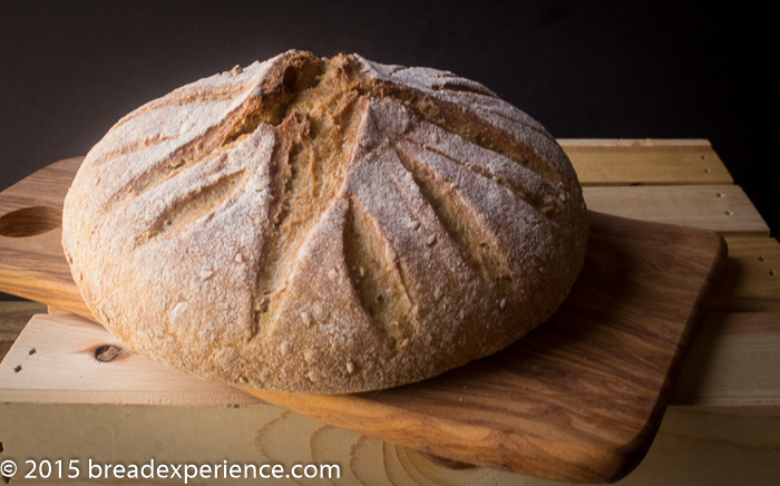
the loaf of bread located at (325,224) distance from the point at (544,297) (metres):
0.115
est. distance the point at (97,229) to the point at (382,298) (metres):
0.147
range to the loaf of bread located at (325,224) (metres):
0.441
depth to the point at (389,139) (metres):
0.467
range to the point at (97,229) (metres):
0.468
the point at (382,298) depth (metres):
0.441
